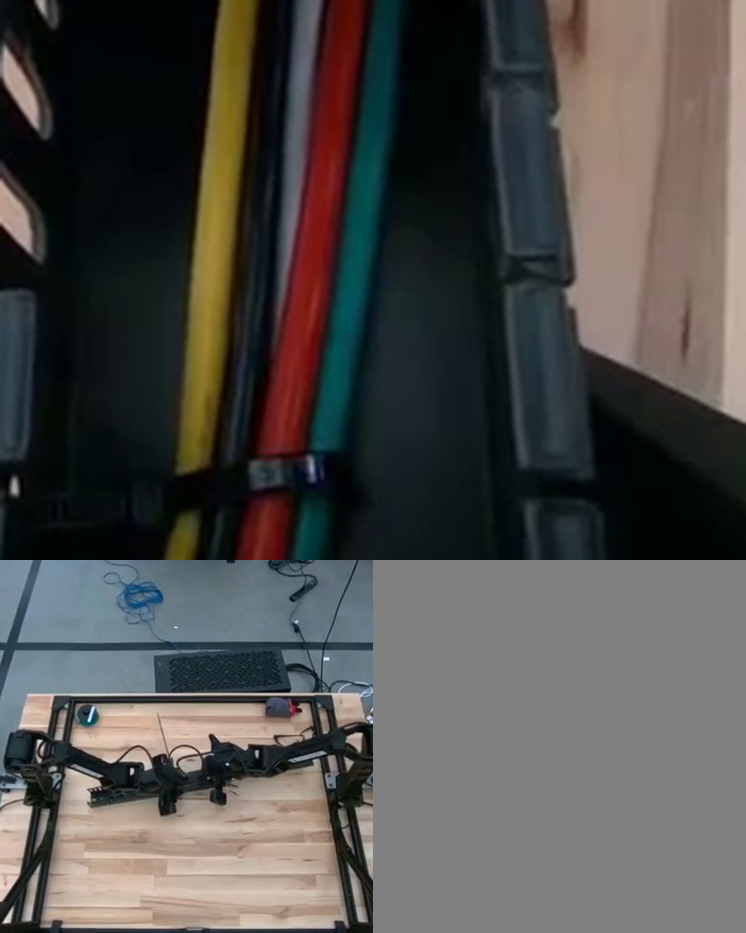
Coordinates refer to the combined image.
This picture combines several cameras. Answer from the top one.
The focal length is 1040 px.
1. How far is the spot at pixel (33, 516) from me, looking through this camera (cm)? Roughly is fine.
9
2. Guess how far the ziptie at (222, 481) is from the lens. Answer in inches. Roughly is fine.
4
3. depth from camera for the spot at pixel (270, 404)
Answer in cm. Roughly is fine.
10
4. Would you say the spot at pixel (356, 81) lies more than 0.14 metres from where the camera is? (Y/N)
N
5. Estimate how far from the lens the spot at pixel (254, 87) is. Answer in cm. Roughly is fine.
11
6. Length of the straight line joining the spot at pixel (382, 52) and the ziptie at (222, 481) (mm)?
47
